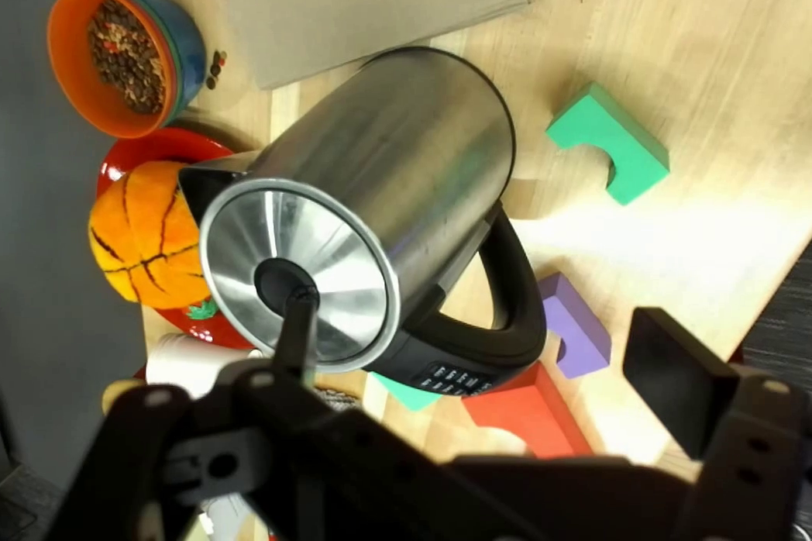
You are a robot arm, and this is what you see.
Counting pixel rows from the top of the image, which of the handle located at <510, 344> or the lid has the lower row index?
the lid

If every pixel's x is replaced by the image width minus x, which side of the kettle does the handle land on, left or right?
left

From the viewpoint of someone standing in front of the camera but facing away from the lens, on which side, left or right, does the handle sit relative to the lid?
right

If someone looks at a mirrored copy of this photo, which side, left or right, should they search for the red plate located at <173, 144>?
right

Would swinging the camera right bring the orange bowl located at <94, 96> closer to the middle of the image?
no

